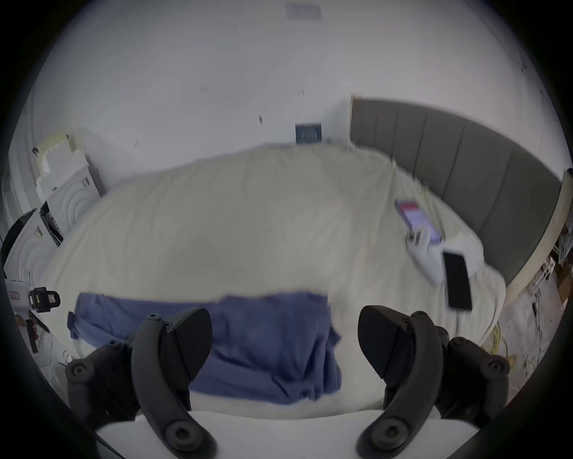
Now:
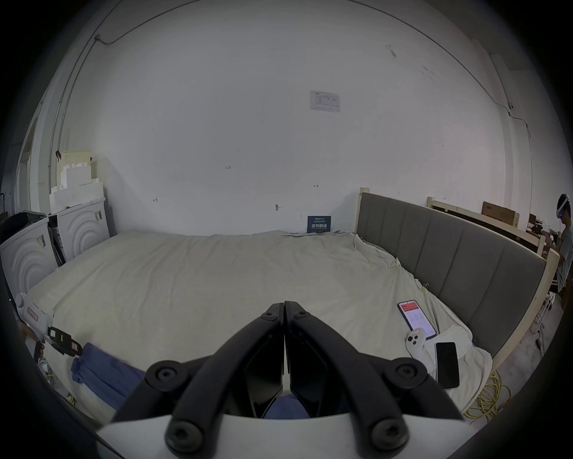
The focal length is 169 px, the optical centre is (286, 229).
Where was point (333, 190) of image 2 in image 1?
[320, 98]
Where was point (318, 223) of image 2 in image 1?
[307, 133]
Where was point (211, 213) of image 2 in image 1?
[192, 140]
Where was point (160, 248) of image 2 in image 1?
[145, 186]
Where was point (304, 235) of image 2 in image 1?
[294, 146]
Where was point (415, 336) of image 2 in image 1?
[418, 234]
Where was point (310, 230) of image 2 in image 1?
[299, 140]
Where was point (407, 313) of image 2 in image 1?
[407, 212]
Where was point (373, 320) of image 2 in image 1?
[365, 214]
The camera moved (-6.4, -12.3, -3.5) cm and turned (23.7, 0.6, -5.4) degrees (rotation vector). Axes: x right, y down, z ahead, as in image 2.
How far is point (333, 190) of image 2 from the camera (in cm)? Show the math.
Same point in image 1: (320, 98)
Lens distortion: too large to triangulate
Depth ≈ 116.7 cm
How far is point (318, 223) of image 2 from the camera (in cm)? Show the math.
Same point in image 1: (307, 133)
Lens distortion: too large to triangulate
Depth ≈ 123.1 cm
